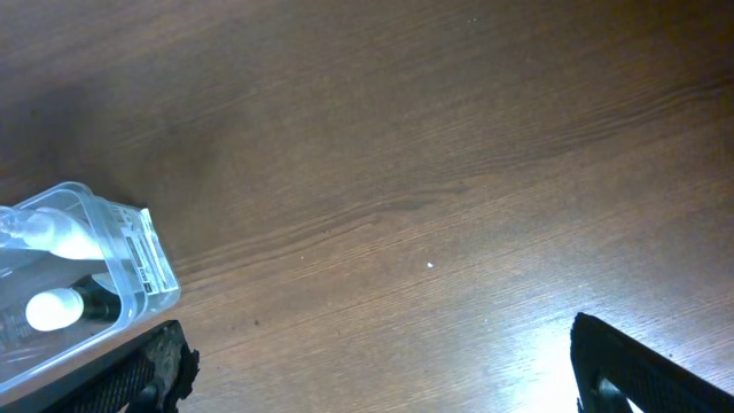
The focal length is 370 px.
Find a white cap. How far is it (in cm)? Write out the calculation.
Location: (54, 309)
Edges: (49, 290), (59, 329)
Apparent span = sqrt((59 - 49)^2 + (329 - 290)^2) = 40 px
Real span ≈ 3.2 cm
Depth = focal length * real span / apparent span = 370 * 3.2 / 40 = 29.6 cm
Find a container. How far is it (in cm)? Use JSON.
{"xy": [37, 271], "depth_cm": 40.4}
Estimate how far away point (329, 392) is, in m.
0.376
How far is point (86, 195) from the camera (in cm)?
31.0
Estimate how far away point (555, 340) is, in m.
0.371
